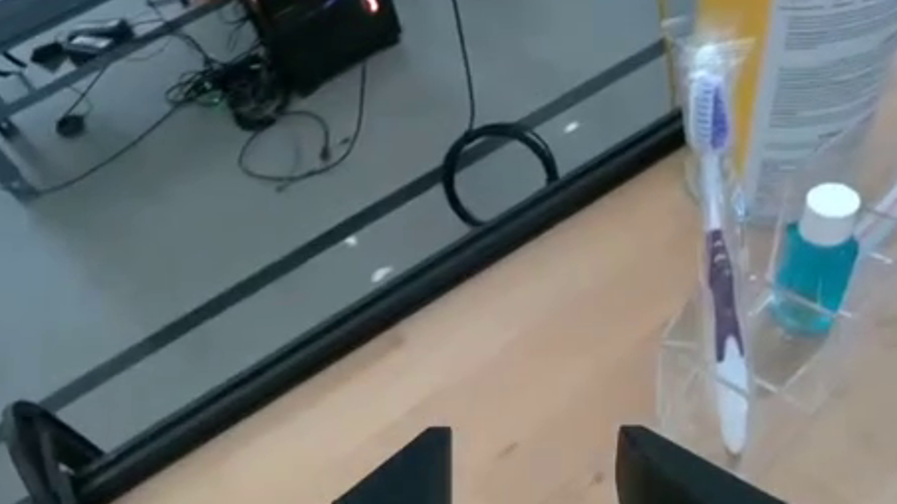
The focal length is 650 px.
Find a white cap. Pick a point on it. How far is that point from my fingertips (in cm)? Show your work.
Where the fingertips would meet: pixel (531, 447), depth ≈ 11.0 cm
White cap: pixel (834, 201), depth ≈ 29.4 cm
Ahead = object depth - fingertip depth = 29.4 - 11.0 = 18.4 cm
Right of the fingertips ≈ 15.7 cm
Down from the fingertips ≈ -8.1 cm
Total distance = √(ahead² + right² + down²) = √(18.4² + 15.7² + (-8.1)²) = 25.5 cm
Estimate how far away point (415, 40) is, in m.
2.378
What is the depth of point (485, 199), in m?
1.734
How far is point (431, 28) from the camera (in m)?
2.402
